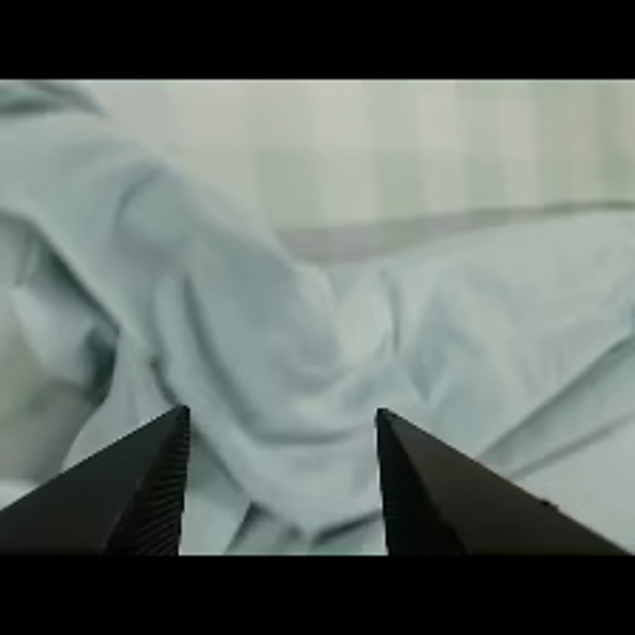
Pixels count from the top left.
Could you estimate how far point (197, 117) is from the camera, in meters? roughly 0.323 m
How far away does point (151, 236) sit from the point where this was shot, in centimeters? roughly 30.2 cm
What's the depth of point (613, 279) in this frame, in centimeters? roughly 52.1 cm
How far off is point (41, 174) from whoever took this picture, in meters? roughly 0.277 m
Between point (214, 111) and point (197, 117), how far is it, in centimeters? roughly 1.0 cm
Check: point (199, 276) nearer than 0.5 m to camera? yes
